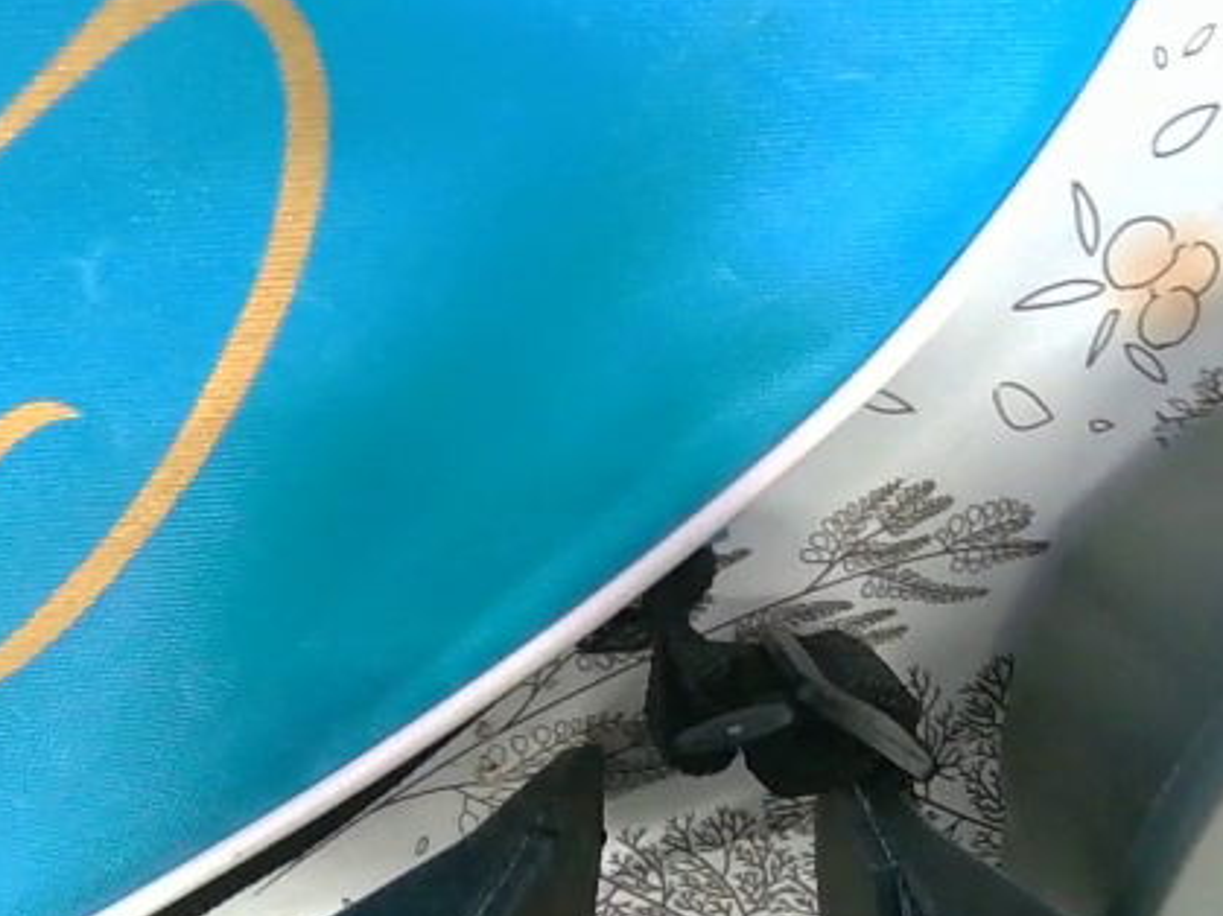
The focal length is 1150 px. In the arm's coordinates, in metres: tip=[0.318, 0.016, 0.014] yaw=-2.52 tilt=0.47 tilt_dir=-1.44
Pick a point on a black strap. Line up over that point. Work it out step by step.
Black strap: pixel (818, 716)
Where the gripper would land: (702, 766)
Gap right in the image ≈ 0.010 m
Gap up in the image ≈ 0.015 m
Image right, in the arm's axes = (cos(yaw), sin(yaw)) = (cos(-2.52), sin(-2.52)) = (-0.813, -0.582)
Image up, in the arm's axes = (-sin(yaw), cos(yaw)) = (0.582, -0.813)
Move = gap right · image right + gap up · image up = 0.010 · (-0.813, -0.582) + 0.015 · (0.582, -0.813) = (0.001, -0.018) m
New position = tip + move = (0.318, 0.016) + (0.001, -0.018) = (0.319, -0.002) m
Distance to move = √(0.001² + (-0.018)²) = 0.018 m
Already lined up (within 0.02 m)? 0.018 < 0.02, so yes
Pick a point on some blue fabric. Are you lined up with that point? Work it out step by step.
Blue fabric: pixel (664, 156)
Where the gripper would land: (702, 766)
Gap right in the image ≈ -0.008 m
Gap up in the image ≈ 0.076 m
Image right, in the arm's axes = (cos(yaw), sin(yaw)) = (cos(-2.52), sin(-2.52)) = (-0.813, -0.582)
Image up, in the arm's axes = (-sin(yaw), cos(yaw)) = (0.582, -0.813)
Move = gap right · image right + gap up · image up = -0.008 · (-0.813, -0.582) + 0.076 · (0.582, -0.813) = (0.051, -0.057) m
New position = tip + move = (0.318, 0.016) + (0.051, -0.057) = (0.369, -0.041) m
Distance to move = √(0.051² + (-0.057)²) = 0.076 m
Lined up (within 0.02 m)? 0.076 ≥ 0.02, so no
